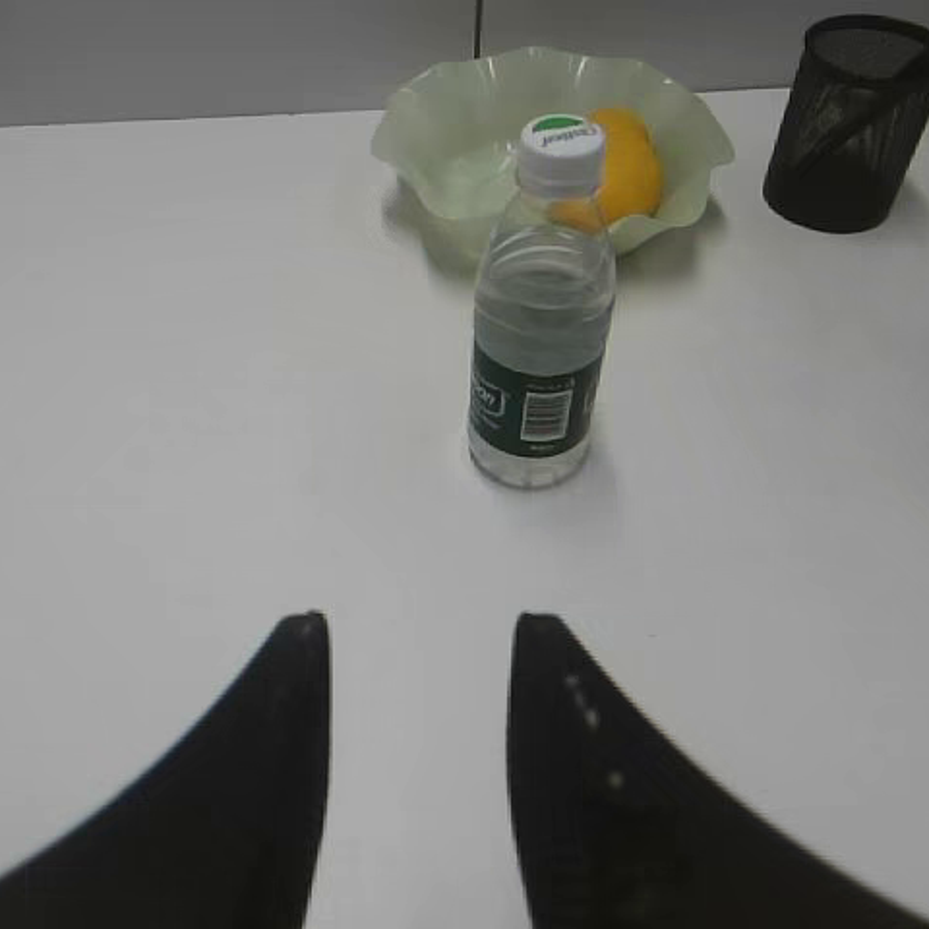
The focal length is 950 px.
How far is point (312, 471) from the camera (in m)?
0.460
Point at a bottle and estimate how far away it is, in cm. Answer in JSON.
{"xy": [542, 329], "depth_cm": 38.1}
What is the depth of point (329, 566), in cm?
42.1
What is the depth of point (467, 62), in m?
0.640
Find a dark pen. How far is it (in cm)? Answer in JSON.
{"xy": [918, 59], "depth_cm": 53.0}
